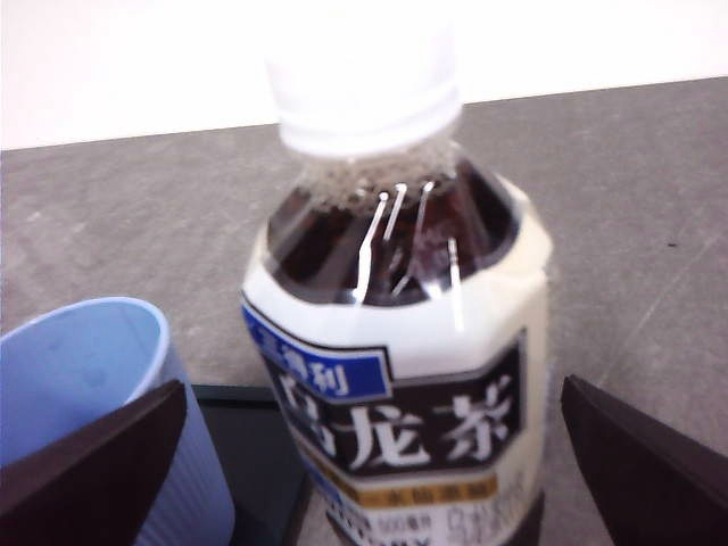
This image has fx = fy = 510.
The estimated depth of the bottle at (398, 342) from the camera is 3.1 inches.
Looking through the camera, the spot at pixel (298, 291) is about 3.4 inches away.
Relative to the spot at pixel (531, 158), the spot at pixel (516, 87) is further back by 3.5 inches.
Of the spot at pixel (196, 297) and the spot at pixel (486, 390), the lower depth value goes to the spot at pixel (486, 390).
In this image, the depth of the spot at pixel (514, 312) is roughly 3.3 inches.
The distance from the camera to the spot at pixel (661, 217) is 14.3 inches.
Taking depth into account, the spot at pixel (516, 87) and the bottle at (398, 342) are 21.2 inches apart.
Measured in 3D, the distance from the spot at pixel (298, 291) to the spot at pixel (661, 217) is 14.0 inches.
